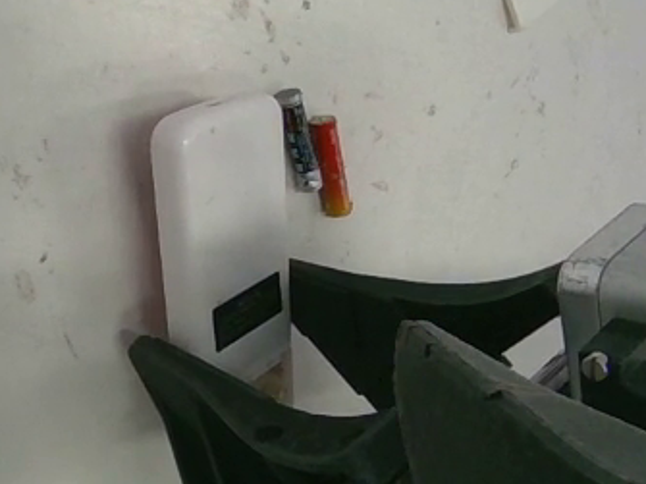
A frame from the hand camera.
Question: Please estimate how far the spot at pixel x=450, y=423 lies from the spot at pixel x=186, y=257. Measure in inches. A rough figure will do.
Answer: 6

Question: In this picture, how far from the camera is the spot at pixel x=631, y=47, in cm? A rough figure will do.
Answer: 51

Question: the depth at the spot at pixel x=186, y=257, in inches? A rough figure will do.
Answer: 11

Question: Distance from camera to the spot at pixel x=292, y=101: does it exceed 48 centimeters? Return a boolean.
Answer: False

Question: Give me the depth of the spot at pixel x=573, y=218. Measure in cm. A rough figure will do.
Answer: 51

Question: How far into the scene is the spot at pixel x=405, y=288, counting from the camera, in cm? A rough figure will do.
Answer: 30

